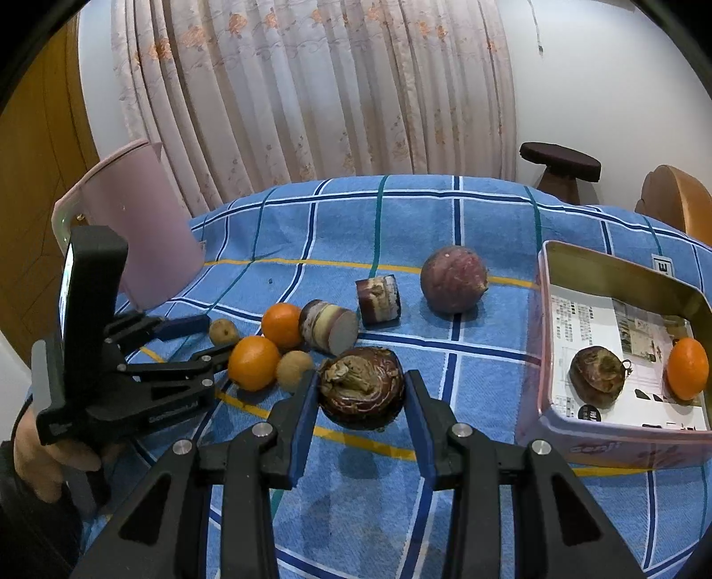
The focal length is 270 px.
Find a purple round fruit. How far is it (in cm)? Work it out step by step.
Position in the image: (453, 281)
Opposite edges: (449, 246), (459, 314)
Size in pixels = √((459 − 449)² + (314 − 246)²) = 69 px
Real size ≈ 4.9 cm
Depth = focal length × real size ÷ size in pixels = 270 × 4.9 ÷ 69 = 19.2 cm
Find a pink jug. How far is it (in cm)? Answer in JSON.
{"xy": [147, 227], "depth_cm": 25.6}
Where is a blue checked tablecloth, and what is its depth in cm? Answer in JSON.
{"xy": [489, 223], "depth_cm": 21.8}
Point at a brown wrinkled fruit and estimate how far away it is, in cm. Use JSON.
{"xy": [361, 388], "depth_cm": 10.6}
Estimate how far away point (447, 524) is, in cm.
9.6
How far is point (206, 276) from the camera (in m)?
0.32
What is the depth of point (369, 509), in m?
0.11
